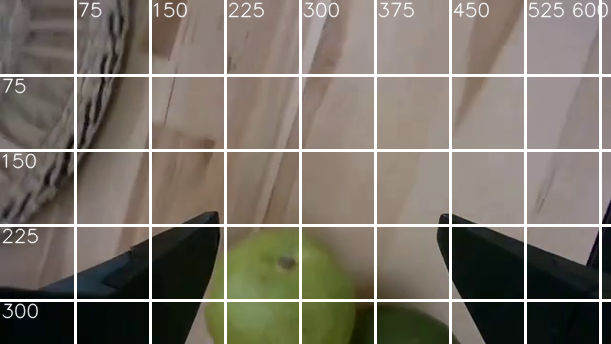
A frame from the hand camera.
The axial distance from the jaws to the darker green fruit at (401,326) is 40 mm.
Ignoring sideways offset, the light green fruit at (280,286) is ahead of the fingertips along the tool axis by 31 mm.
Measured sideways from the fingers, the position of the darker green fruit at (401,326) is 44 mm right.
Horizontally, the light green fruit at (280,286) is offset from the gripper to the left.
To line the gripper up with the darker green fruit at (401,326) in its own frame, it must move 88 mm down.
